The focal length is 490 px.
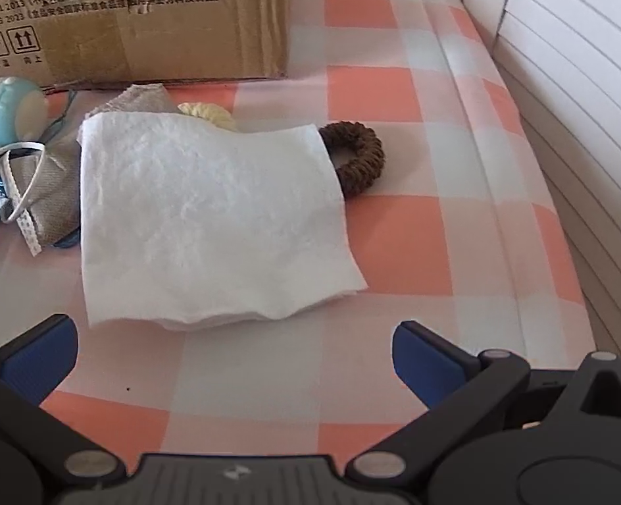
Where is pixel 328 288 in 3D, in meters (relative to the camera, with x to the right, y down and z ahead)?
(0.008, 0.015, 0.202)

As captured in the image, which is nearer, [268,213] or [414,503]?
[414,503]

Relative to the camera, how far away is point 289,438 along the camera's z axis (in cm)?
17.1

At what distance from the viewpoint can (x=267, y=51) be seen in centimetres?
27.0

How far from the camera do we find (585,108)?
0.324 metres

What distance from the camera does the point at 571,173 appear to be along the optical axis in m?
0.362

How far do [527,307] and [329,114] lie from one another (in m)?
0.154

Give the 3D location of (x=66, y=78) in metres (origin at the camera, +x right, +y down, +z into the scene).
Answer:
(-0.157, -0.112, 0.275)

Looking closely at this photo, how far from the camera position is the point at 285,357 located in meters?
0.191

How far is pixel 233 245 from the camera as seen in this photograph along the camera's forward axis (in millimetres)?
202

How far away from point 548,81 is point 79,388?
0.388m

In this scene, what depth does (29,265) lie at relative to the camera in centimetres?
20.7

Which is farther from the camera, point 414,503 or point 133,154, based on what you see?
point 133,154

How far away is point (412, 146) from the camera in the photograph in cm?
26.4

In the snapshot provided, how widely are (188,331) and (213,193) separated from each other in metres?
0.059

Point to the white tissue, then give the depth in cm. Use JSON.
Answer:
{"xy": [208, 218], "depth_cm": 20.3}

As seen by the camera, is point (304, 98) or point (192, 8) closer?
point (192, 8)

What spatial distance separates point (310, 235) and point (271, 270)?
0.97 inches
